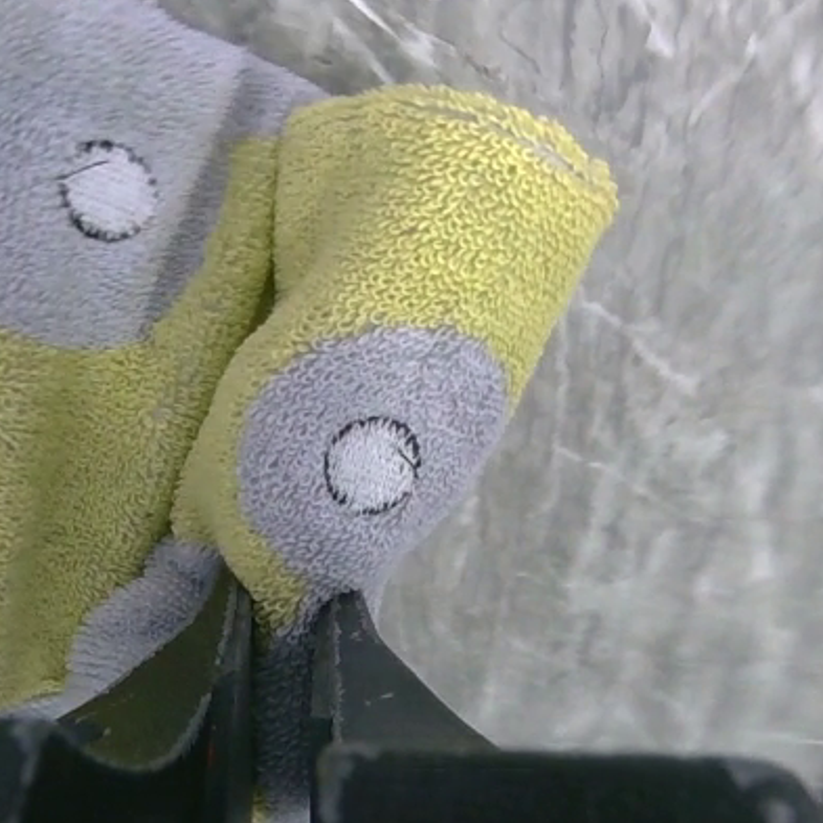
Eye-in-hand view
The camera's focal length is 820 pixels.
- from the fingertips, is the towel near (65, 315) under 3.6 inches away
(Y/N)
- Y.
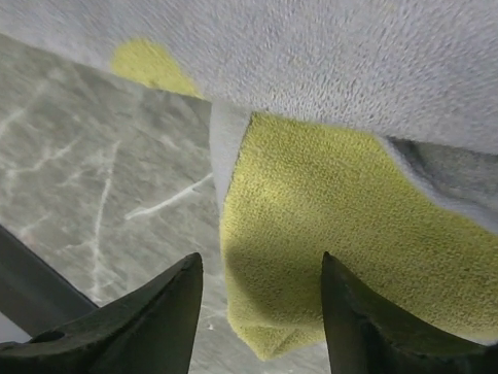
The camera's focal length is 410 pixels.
- from the fingertips, is the yellow towel near (315, 189) under 0.57 inches away
(Y/N)
- N.
